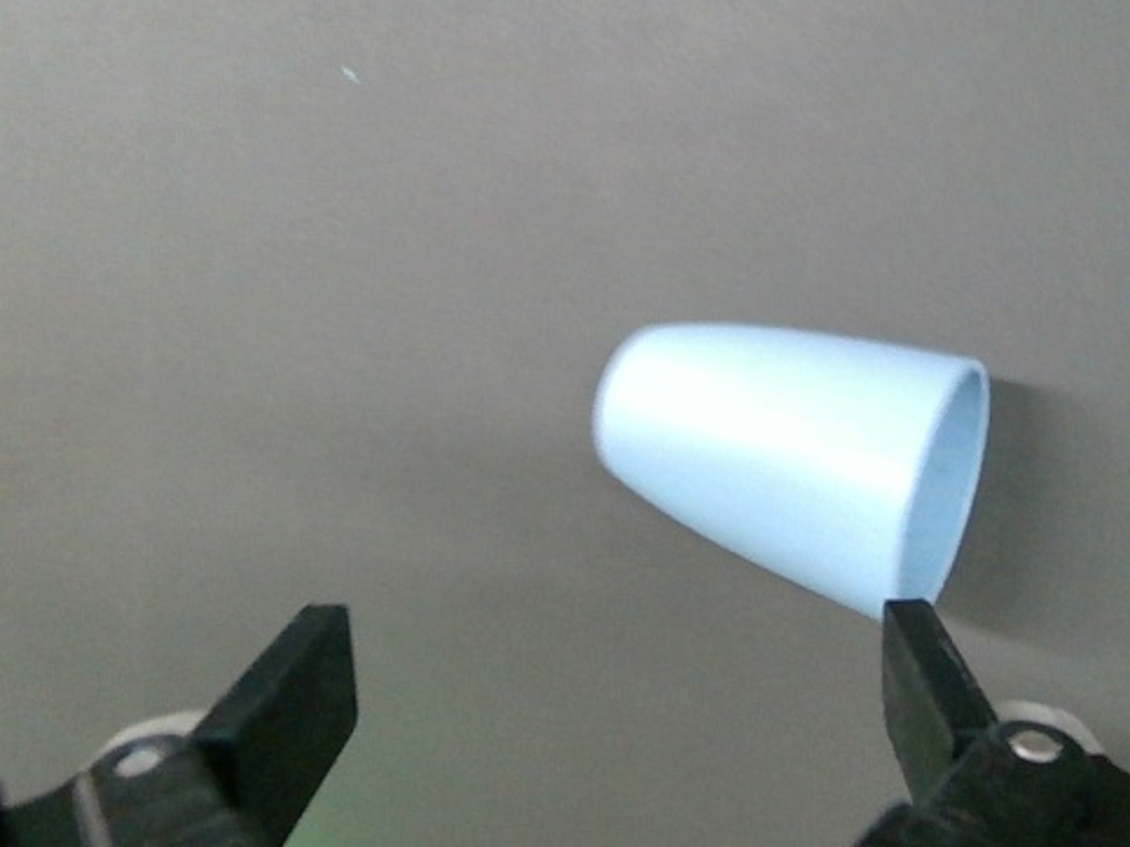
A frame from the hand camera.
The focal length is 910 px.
Input: 4 centimetres of clearance, enough for the pale-blue cup? Answer yes or no.
Output: No
Input: How long is the pale-blue cup please in centimeters?
Output: 11.7 centimetres
Input: Distance of the pale-blue cup from the lens in centimeters?
Output: 23.7 centimetres
